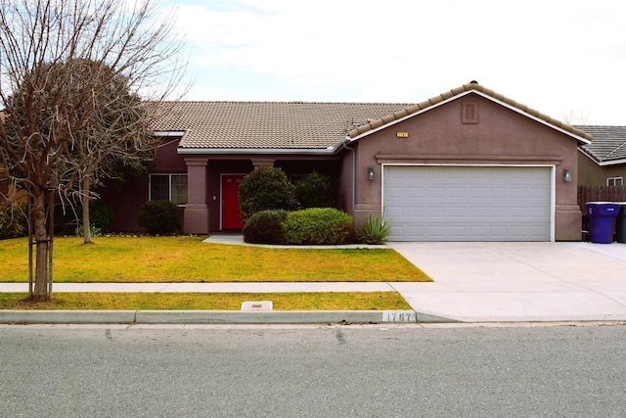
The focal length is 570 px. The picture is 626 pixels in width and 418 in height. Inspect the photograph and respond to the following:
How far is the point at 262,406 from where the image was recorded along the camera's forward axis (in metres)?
4.73

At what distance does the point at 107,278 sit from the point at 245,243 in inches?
241

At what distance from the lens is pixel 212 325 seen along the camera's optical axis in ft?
26.3

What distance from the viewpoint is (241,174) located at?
2245 centimetres

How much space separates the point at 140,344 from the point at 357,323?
299 centimetres

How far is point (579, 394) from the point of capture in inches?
197

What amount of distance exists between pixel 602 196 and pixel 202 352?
15.7 m

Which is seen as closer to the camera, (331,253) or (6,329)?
(6,329)

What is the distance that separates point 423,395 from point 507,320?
12.2 feet

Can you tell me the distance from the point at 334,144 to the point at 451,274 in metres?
9.60

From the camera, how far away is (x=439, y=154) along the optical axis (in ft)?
56.6

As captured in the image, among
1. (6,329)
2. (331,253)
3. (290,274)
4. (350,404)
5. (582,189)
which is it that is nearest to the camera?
(350,404)

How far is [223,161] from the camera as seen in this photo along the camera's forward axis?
870 inches

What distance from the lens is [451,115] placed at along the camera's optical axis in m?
17.3

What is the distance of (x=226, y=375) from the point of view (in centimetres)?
560

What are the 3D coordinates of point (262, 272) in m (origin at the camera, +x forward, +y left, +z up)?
(11.79, 1.05, -1.32)

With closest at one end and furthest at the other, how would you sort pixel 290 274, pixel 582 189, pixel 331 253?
pixel 290 274
pixel 331 253
pixel 582 189

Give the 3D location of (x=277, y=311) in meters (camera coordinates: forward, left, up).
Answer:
(8.26, 0.52, -1.49)

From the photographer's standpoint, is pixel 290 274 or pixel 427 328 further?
pixel 290 274

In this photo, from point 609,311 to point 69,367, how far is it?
24.6 feet

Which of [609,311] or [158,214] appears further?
[158,214]

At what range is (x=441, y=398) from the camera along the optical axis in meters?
4.92

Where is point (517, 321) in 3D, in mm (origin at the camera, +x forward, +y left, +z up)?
(8211, -2966, -1628)
